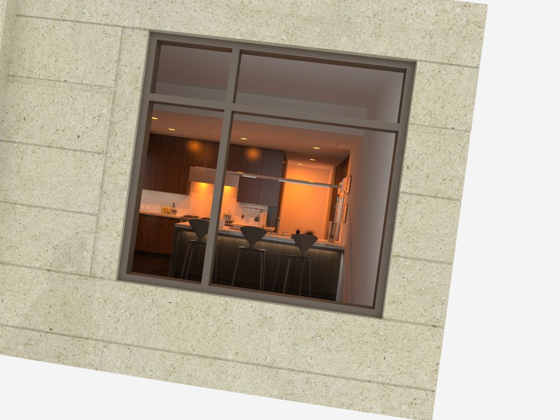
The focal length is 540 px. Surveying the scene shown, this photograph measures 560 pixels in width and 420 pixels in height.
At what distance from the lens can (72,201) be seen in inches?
186

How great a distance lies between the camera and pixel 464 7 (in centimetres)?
455

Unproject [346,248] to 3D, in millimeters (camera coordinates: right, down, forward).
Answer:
(1010, 582, 8277)

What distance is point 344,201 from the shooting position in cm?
976

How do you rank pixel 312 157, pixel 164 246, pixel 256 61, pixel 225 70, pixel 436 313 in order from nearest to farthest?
pixel 436 313, pixel 256 61, pixel 225 70, pixel 164 246, pixel 312 157

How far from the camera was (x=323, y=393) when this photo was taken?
4609mm

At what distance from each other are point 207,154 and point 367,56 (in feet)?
24.0

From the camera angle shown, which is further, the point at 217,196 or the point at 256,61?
the point at 256,61

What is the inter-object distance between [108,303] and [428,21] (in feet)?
11.9

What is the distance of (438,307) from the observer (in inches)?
180

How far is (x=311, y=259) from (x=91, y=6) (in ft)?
17.6

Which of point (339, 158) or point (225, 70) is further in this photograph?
point (339, 158)

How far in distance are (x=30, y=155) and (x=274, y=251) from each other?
4790 millimetres

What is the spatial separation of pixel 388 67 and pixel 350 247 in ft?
11.5

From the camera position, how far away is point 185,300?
4.66 meters

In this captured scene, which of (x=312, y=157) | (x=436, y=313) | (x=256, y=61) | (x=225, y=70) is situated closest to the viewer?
(x=436, y=313)

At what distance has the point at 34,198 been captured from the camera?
4.75 metres

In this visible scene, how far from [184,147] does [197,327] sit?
24.5ft

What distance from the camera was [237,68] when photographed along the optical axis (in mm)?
4726

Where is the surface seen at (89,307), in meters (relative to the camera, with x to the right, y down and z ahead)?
(-1.65, 0.84, 4.71)

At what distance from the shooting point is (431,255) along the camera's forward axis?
15.0 ft

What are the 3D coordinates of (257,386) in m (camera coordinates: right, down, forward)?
(-0.19, 1.50, 4.63)

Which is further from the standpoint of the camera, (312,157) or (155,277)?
(312,157)
